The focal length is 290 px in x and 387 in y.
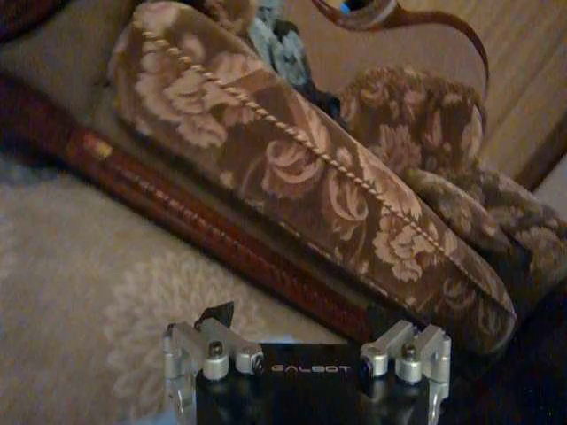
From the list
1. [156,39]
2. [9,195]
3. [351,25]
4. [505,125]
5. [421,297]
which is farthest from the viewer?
[505,125]

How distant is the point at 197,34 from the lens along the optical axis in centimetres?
59.5

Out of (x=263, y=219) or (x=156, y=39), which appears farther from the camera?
(x=263, y=219)

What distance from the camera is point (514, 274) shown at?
1040 mm

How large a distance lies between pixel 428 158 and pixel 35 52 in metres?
1.460

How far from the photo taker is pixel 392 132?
1.319 meters

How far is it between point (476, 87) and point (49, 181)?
2.008 m

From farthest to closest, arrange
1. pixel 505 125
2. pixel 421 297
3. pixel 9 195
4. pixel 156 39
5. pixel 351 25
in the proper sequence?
pixel 505 125 > pixel 351 25 > pixel 421 297 > pixel 9 195 > pixel 156 39

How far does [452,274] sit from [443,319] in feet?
0.358

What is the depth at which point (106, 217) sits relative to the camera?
2.516ft

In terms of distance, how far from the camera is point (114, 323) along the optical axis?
60.7 cm

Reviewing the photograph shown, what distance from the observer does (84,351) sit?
21.28 inches

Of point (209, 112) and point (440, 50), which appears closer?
point (209, 112)

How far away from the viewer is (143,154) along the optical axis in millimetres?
710

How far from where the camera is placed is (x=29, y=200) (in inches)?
26.20

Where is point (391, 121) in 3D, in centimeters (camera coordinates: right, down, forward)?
(46.8, -32.1, 131.1)

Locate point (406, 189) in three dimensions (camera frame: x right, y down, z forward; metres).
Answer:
(0.339, -0.058, 0.828)

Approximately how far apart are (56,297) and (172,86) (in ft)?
1.290

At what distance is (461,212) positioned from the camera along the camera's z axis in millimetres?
1020

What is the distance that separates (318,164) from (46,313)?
59.4 centimetres

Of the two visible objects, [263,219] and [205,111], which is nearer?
[205,111]

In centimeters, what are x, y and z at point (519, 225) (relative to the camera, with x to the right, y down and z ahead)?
(89.9, 2.8, 111.4)

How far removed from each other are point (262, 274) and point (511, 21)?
245.4cm
